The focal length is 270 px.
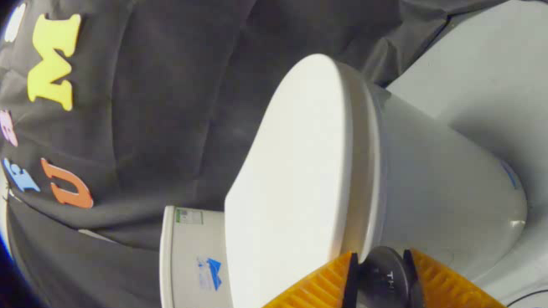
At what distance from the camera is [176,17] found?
733 mm

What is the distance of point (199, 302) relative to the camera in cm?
44.4

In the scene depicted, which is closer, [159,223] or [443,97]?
[443,97]

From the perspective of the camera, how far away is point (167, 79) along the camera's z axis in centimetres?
88.3

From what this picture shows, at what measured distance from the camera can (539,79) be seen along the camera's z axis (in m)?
0.295

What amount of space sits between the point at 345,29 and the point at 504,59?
1.830ft

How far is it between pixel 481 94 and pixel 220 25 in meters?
0.798

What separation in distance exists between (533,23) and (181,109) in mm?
1126

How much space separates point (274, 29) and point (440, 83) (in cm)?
56.7

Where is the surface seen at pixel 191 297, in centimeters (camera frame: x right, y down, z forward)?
(-20.2, 31.4, 44.8)

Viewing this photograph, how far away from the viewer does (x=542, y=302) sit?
7.19 inches

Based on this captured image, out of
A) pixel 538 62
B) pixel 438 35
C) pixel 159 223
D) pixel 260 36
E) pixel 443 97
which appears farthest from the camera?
pixel 159 223

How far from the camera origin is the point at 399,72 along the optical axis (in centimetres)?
88.4

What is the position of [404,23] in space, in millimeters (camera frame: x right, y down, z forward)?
(401, -522, 739)

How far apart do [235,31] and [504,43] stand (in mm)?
788

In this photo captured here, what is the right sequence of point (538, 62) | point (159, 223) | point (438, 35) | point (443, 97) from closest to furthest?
point (538, 62)
point (443, 97)
point (438, 35)
point (159, 223)

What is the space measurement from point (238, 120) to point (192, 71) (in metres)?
0.290

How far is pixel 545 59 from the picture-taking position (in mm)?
281

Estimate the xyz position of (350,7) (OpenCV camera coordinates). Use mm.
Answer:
(207, -556, 748)

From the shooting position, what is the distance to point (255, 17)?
0.784 m

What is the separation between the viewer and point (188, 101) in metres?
0.962

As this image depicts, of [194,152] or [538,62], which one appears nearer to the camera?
[538,62]

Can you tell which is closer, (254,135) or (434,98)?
(434,98)
